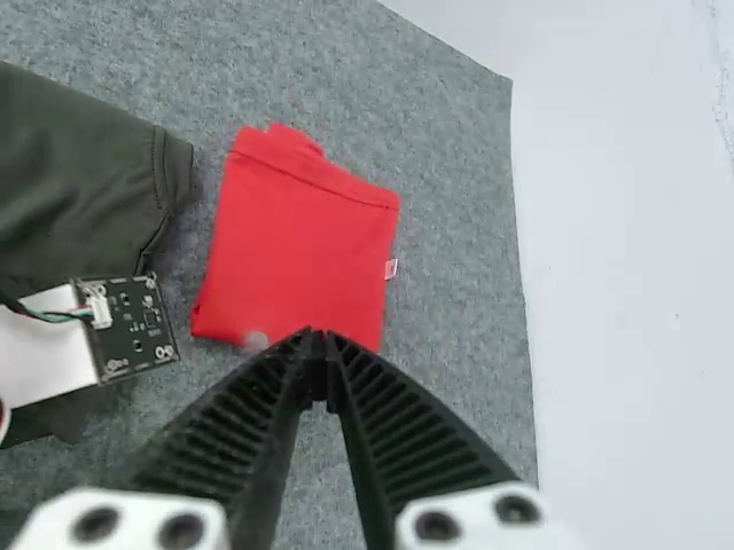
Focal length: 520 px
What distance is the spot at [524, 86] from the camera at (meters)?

0.657 m

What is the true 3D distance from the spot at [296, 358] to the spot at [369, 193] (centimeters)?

33.2 cm

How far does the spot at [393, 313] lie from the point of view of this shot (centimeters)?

46.6 cm

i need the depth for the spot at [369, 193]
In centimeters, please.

44.3 cm

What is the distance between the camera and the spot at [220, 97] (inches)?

16.2 in

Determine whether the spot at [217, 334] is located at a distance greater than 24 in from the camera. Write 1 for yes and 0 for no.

0

